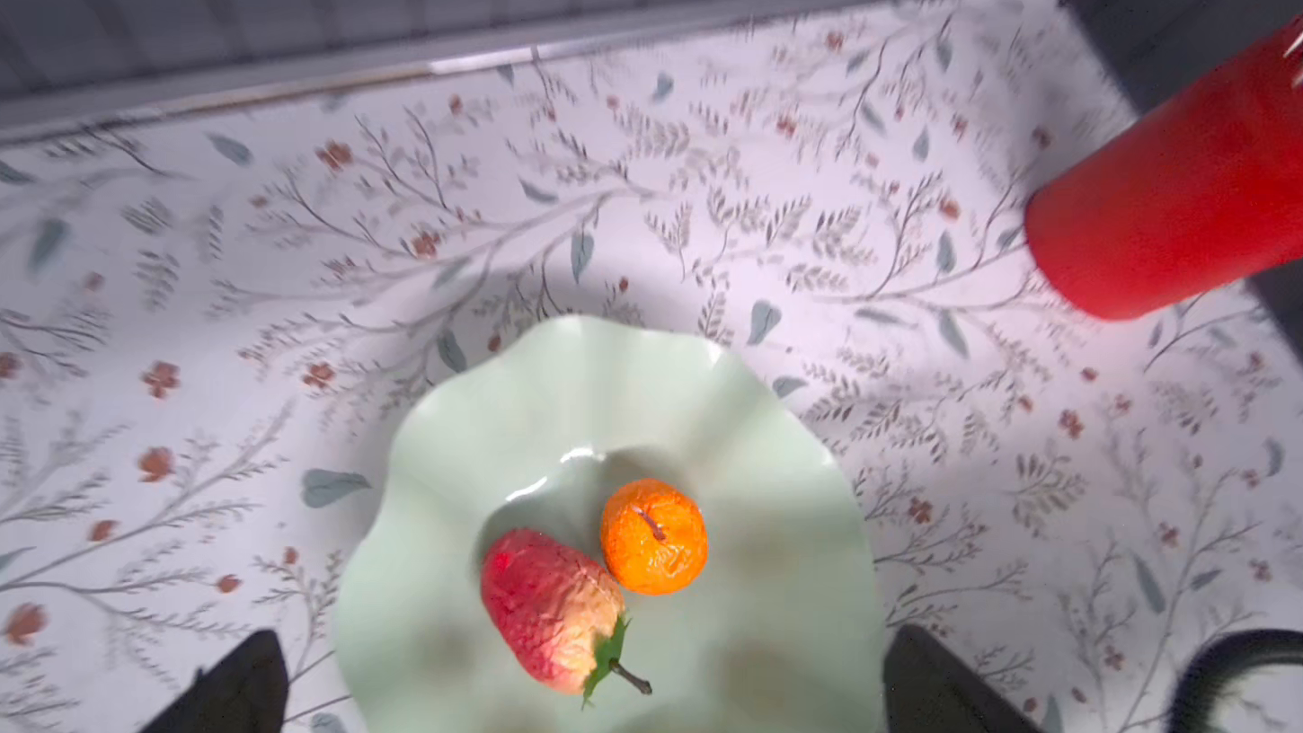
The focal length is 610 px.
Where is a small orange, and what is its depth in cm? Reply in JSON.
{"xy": [651, 524], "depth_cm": 27.8}
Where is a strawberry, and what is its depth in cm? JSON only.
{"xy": [550, 595], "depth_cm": 25.7}
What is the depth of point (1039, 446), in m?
0.375
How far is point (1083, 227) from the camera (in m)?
0.391
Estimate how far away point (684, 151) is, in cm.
40.4
